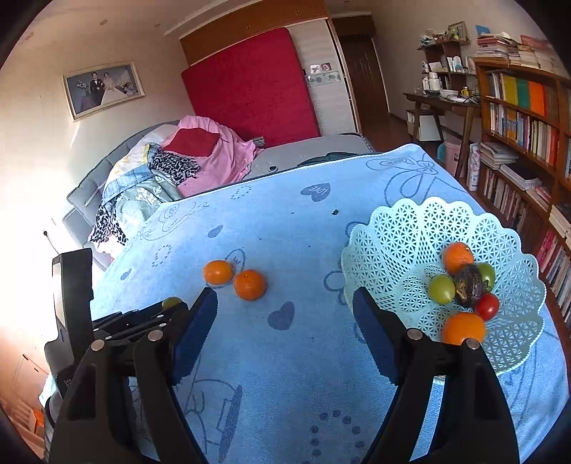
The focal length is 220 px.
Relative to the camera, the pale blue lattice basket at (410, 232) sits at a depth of 0.23 meters.
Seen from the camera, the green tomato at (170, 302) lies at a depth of 0.23 meters.
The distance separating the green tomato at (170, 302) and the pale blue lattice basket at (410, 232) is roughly 0.30 meters.
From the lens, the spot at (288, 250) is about 0.32 meters away.
